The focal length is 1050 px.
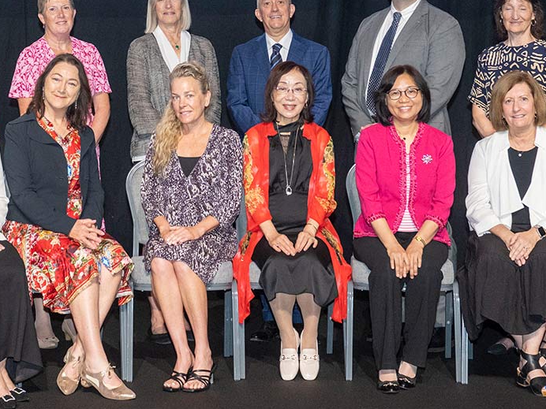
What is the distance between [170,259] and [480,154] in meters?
1.29

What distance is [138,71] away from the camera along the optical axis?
4768mm

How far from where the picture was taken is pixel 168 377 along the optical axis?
4.13 metres

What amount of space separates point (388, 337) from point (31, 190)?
1.48 meters

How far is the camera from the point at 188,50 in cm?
484

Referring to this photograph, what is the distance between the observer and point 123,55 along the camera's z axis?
18.9 feet

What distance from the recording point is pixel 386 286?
13.1 ft

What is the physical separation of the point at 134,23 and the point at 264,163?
1858 mm

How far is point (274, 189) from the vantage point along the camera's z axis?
4.23 meters

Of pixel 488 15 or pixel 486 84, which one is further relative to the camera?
pixel 488 15

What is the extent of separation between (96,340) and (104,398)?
0.70ft

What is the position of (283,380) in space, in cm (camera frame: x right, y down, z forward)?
(4, 67, 405)

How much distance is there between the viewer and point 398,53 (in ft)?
15.3

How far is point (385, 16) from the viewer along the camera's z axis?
4806 mm

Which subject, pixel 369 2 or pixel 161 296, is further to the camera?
pixel 369 2

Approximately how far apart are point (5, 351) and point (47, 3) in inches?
66.8

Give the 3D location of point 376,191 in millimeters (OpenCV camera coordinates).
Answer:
(414, -54, 4187)

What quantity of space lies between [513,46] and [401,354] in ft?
4.65

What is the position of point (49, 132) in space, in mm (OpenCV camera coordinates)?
(-863, -277, 4077)

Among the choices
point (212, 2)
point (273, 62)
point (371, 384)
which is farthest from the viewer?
point (212, 2)

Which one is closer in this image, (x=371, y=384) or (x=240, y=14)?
(x=371, y=384)

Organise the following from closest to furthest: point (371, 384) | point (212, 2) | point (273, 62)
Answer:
point (371, 384) < point (273, 62) < point (212, 2)

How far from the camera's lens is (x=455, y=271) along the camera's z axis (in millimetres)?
4250
